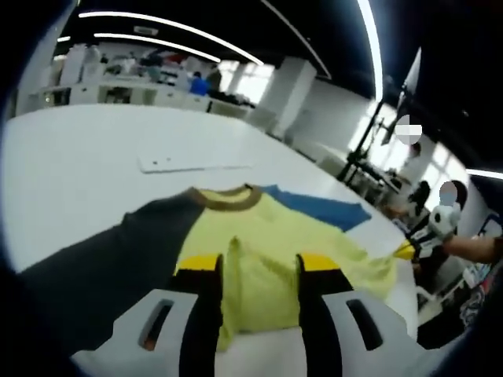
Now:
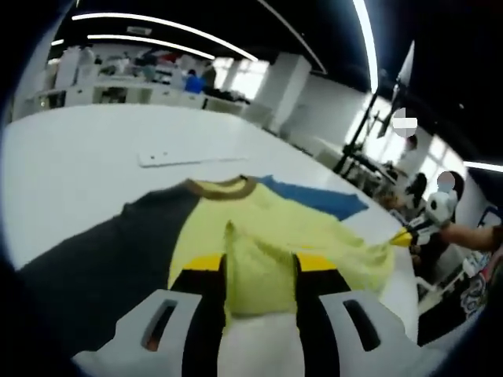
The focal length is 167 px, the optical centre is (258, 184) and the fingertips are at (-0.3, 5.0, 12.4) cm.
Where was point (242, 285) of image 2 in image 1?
[247, 301]
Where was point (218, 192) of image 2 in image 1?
[223, 202]
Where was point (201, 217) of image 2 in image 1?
[204, 228]
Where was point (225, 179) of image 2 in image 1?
[230, 188]
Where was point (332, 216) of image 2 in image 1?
[336, 227]
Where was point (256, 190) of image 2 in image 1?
[261, 200]
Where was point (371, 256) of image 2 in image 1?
[374, 270]
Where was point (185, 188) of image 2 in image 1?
[188, 198]
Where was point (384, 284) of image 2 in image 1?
[386, 296]
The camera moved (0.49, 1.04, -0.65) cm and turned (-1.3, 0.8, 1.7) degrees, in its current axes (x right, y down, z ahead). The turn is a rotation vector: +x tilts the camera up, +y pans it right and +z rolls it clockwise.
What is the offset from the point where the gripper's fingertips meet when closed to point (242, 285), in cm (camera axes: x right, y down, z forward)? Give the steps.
Match in image 1: (247, 301)
Lens distortion: too large to triangulate
Estimated depth ≈ 13.1 cm
Right of the camera ≈ -1.4 cm
Down from the camera ≈ 9.1 cm
From the fingertips = (right, down, depth) − fingertips = (-1.4, 9.1, 13.1) − (-0.3, 5.0, 12.4) = (-1.1, 4.1, 0.7) cm
If I closed now, would that point be between the fingertips? no
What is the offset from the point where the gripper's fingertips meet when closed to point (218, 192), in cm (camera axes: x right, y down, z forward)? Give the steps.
Match in image 1: (223, 202)
Lens distortion: small
With the camera's turn undone = (223, 202) rotated by (1.3, -0.8, -1.7) degrees = (221, 199)
Parallax in y = 199 − 192 = 7 px, too small to triangulate
Estimated depth ≈ 24.5 cm
Right of the camera = (x − centre x) × depth / focal length = (218 − 258) × 24.5 / 167 = -5.9 cm
Down from the camera = (y − centre y) × depth / focal length = (192 − 184) × 24.5 / 167 = 1.2 cm
From the fingertips = (right, down, depth) − fingertips = (-5.9, 1.2, 24.5) − (-0.3, 5.0, 12.4) = (-5.6, -3.8, 12.1) cm
If I closed now, would that point be between the fingertips? no
